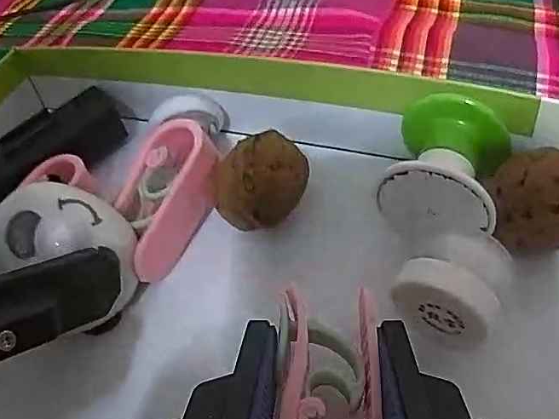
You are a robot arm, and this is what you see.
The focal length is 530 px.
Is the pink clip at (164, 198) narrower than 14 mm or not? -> No.
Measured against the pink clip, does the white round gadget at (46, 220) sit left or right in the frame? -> left
